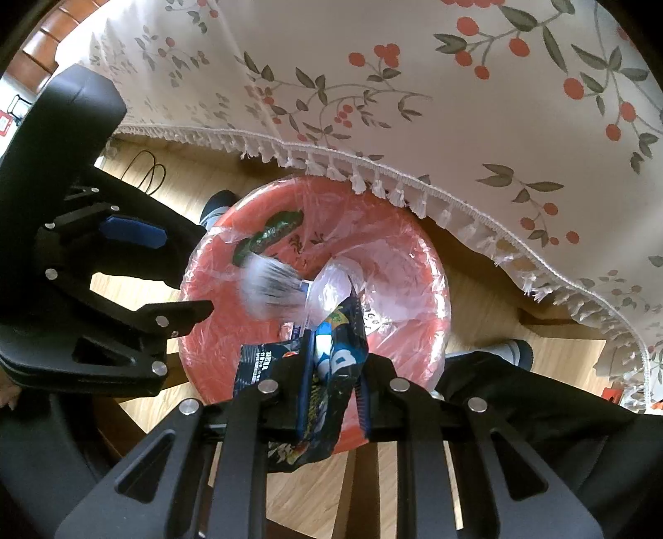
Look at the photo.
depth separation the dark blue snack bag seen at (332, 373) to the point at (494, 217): 6.8 cm.
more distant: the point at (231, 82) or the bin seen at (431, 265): The bin seen at (431, 265).
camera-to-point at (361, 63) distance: 10.1 cm.
